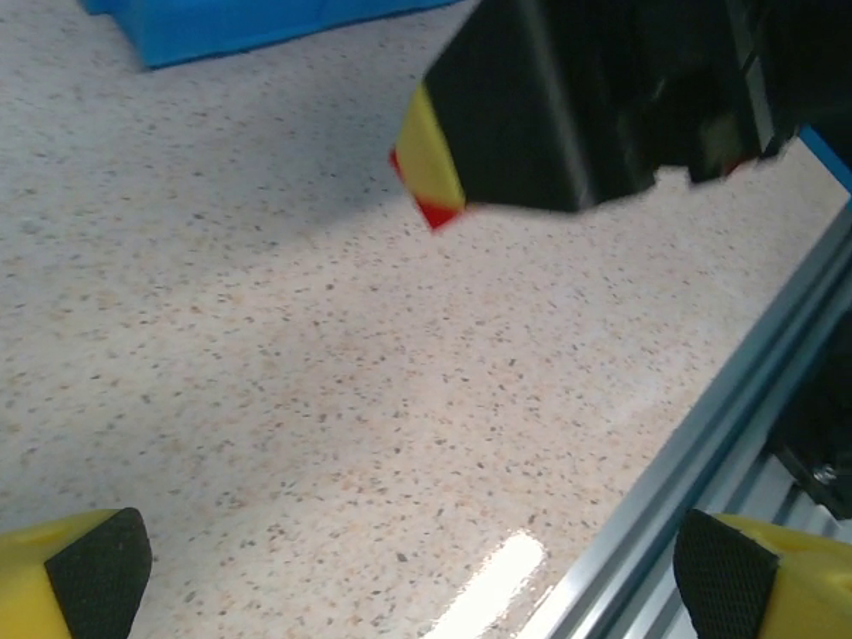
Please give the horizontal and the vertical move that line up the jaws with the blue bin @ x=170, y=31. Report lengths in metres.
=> Adjust 0.119m to the left and 0.085m up.
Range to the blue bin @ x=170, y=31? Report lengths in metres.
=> About 0.265m from the camera.
